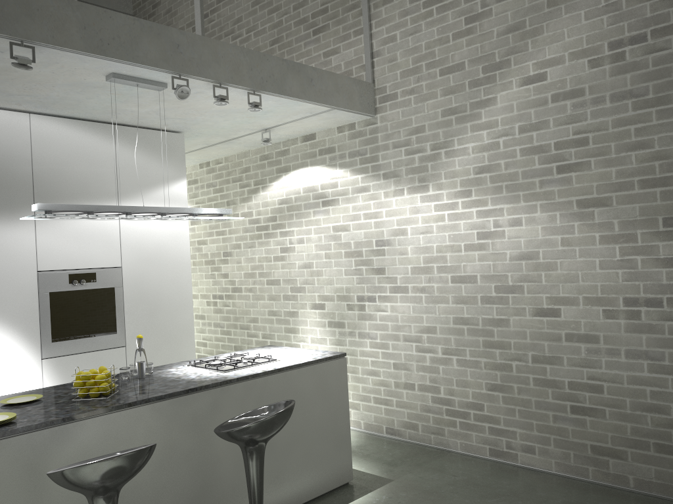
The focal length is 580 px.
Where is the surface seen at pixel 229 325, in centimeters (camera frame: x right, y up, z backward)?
(-131, -89, -710)

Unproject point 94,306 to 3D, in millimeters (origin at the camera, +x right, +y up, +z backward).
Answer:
(-2050, -465, -4934)

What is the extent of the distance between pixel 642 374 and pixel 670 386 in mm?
174

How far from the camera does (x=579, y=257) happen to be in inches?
164

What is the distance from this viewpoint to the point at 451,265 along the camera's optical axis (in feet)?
16.1

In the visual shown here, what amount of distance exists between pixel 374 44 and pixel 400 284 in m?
2.24

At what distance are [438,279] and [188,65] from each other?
8.60 ft

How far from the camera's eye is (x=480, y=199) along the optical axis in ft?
15.4

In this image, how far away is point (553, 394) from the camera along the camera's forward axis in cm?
433

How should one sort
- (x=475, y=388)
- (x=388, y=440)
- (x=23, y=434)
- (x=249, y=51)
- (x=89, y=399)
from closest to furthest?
(x=23, y=434) < (x=89, y=399) < (x=249, y=51) < (x=475, y=388) < (x=388, y=440)

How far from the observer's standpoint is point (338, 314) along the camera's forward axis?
5829 millimetres

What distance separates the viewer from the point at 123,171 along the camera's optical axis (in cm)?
519

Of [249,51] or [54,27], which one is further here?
[249,51]

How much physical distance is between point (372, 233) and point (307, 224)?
89 cm

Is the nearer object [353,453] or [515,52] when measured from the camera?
[515,52]

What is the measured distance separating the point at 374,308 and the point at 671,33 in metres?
3.17

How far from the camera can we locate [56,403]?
3.20 meters

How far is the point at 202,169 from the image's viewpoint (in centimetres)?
739

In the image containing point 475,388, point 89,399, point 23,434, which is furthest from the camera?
point 475,388

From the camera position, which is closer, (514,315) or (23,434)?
(23,434)

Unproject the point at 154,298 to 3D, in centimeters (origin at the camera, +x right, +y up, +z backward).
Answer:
(-167, -43, -535)

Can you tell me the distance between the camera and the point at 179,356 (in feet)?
18.1

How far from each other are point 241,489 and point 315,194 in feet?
10.4
